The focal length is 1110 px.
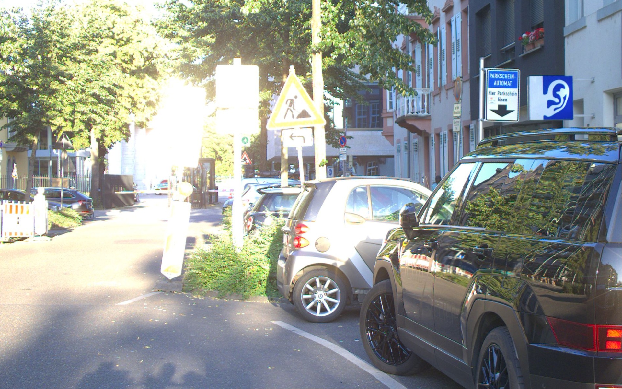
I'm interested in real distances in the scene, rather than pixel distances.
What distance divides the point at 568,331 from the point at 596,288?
0.30 meters

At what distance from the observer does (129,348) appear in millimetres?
9924

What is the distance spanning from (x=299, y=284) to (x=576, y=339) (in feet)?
22.8

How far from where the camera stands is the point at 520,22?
87.1ft

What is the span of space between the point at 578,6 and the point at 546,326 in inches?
694

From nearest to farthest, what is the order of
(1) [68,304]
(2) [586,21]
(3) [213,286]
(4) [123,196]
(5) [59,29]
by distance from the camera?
1. (1) [68,304]
2. (3) [213,286]
3. (2) [586,21]
4. (5) [59,29]
5. (4) [123,196]

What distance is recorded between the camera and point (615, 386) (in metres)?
4.77

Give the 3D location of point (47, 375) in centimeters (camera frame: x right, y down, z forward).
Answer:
(-202, 142, 856)

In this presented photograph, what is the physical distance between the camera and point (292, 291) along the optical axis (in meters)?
11.9

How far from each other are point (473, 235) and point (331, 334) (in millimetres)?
4579

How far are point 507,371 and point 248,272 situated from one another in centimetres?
919

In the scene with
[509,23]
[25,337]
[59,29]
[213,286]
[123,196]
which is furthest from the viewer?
[123,196]

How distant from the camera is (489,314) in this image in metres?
5.82

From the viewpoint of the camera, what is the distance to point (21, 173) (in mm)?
61847

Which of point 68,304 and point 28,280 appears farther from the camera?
point 28,280

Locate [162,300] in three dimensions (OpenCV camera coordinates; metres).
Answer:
(-1.88, 1.41, 14.27)

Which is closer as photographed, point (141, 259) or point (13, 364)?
point (13, 364)

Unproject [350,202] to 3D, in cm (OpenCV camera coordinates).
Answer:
(45, 12, 1186)

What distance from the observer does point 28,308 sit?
522 inches

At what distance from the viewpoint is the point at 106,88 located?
136ft

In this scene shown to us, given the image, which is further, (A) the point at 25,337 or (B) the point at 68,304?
(B) the point at 68,304

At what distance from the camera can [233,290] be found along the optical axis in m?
14.6

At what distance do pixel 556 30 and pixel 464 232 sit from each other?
16988mm
